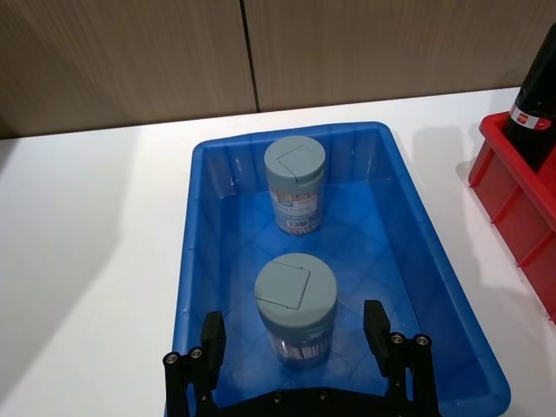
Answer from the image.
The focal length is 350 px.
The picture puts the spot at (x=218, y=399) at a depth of 9.3 inches.
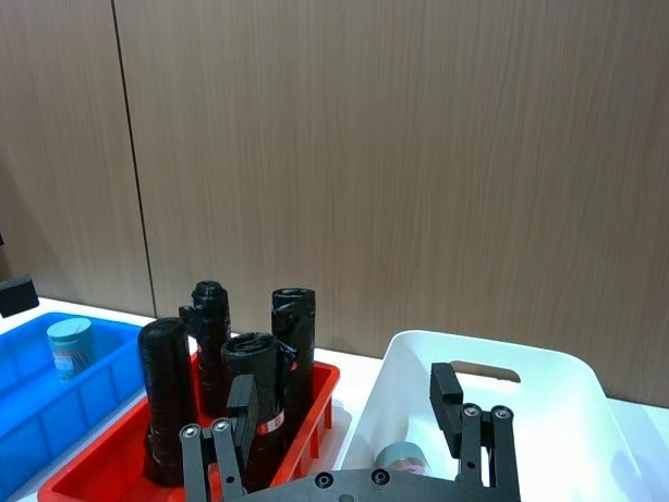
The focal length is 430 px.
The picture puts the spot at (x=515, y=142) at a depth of 19.5 inches.
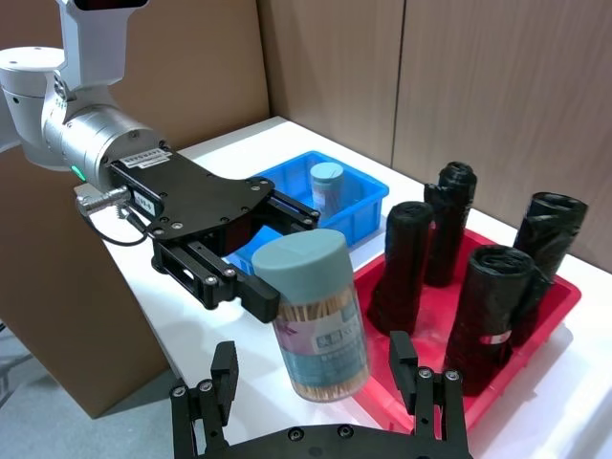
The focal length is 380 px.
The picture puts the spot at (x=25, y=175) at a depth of 26.6 inches.
